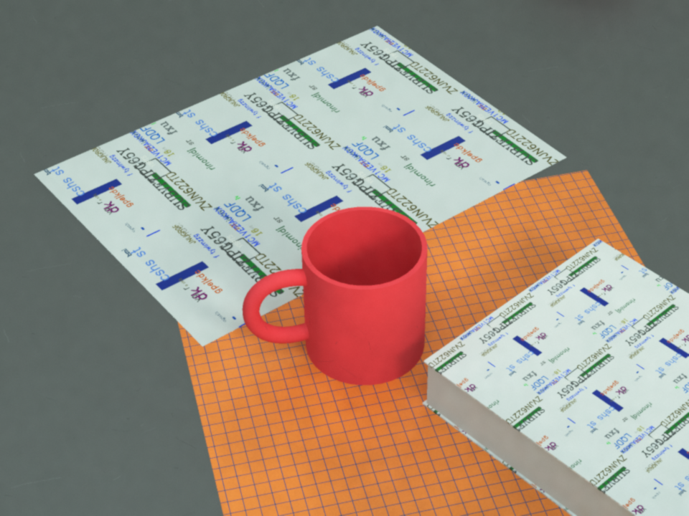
The camera is separated from the mug at pixel x=350, y=314 by 32.5 in.
From the camera's viewpoint, the farther of the spot at pixel x=230, y=335 and the spot at pixel x=513, y=24 is the spot at pixel x=513, y=24.
The estimated depth of the spot at pixel x=301, y=282 from the camera is 32.9 in.
The spot at pixel x=687, y=31 lies at roughly 44.7 in from the camera.
The distance from the spot at pixel x=404, y=108 to the spot at pixel x=513, y=24 is 5.5 in.
The distance from the camera to the spot at pixel x=484, y=264 comes out to 37.0 in.
The distance from the camera to the spot at pixel x=423, y=284 is 33.1 in.
